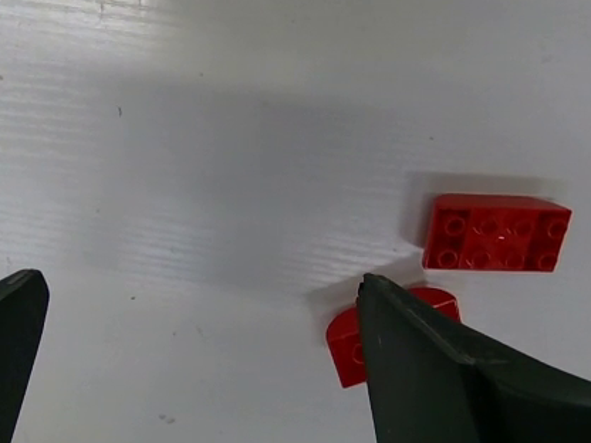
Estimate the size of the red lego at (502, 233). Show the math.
Actual size ≈ 6.3 cm
Opposite edges: (429, 231), (565, 235)
Size in pixels = √((565 − 429)² + (235 − 231)²) = 136 px
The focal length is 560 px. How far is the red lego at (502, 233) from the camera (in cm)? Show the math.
Depth = focal length × actual size ÷ size in pixels = 560 × 6.3 ÷ 136 = 25.9 cm
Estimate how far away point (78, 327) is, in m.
0.282
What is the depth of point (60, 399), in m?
0.299
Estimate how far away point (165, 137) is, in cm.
24.7
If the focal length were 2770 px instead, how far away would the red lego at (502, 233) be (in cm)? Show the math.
Depth = focal length × actual size ÷ size in pixels = 2770 × 6.3 ÷ 136 = 128.3 cm
